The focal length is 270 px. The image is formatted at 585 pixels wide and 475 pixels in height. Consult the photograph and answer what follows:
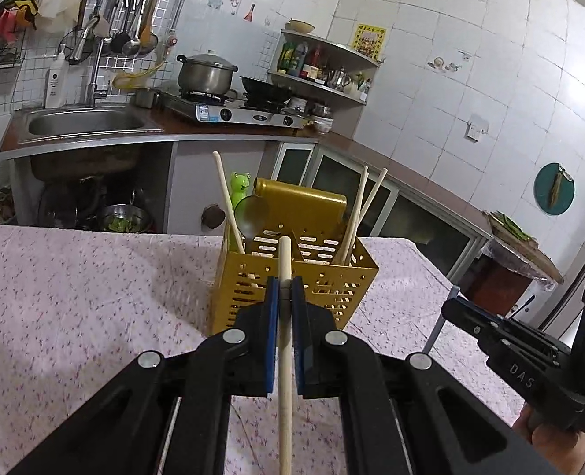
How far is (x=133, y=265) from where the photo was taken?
1.043ft

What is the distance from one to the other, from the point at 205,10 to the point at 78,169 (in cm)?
107.7

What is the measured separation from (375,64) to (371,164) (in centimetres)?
90.0

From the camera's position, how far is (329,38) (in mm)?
1781

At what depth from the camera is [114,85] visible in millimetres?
889

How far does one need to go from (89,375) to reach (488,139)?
6.679 feet

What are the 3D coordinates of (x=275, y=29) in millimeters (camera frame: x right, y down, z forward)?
(-105, -1374, 1418)

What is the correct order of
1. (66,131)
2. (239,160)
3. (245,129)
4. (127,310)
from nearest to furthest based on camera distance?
(127,310) → (66,131) → (245,129) → (239,160)

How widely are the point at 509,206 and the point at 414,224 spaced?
2.644ft

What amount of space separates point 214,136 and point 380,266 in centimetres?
75.6

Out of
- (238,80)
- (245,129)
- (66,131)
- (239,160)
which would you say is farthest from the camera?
(238,80)

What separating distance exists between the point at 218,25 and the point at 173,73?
1.261 ft

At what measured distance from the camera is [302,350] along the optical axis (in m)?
0.079

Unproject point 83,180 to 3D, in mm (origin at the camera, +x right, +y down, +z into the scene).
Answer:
(-691, -176, 690)

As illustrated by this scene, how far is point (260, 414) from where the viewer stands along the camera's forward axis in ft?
0.729

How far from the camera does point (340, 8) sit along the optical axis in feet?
5.332

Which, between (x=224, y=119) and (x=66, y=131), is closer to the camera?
(x=66, y=131)

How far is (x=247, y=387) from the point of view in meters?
0.068

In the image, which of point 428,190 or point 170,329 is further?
point 428,190

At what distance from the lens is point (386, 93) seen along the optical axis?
1689mm

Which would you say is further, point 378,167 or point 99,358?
point 378,167

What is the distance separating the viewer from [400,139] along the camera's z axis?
5.709 feet

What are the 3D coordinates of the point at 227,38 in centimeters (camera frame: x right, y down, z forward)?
(-37.3, -114.2, 123.6)
